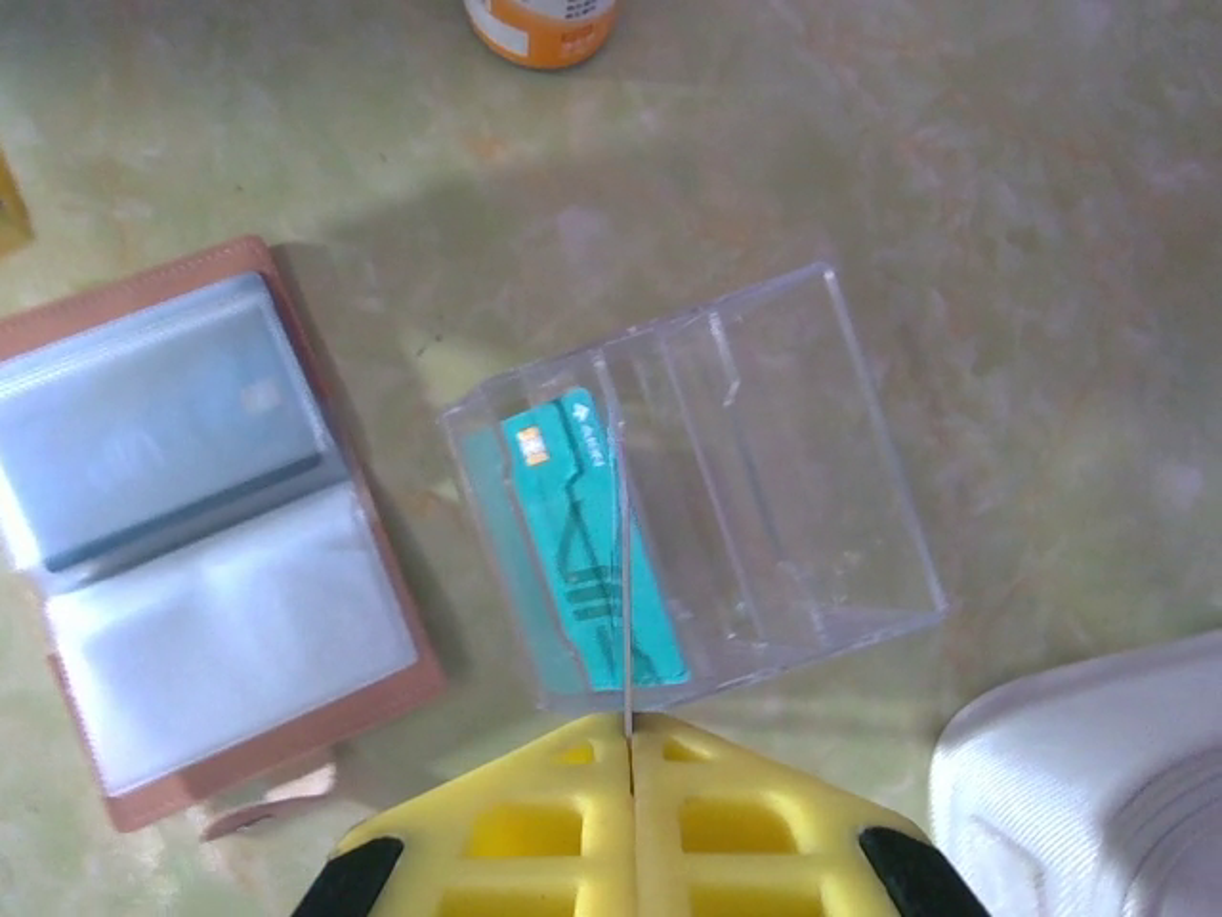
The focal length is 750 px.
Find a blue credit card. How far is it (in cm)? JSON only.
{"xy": [566, 478], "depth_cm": 21.9}
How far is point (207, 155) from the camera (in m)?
0.240
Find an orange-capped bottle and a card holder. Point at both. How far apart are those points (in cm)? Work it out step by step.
Orange-capped bottle: pixel (531, 33), depth ≈ 23.2 cm
Card holder: pixel (188, 514), depth ≈ 22.2 cm
Gap in the image plane ≈ 18.2 cm
Depth gap = 23.2 - 22.2 = 1.0 cm
Distance = √(gap in the image plane² + depth gap²) = √(18.2² + 1.0²) = 18.2 cm
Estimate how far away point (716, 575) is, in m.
0.258
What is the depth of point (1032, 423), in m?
0.277
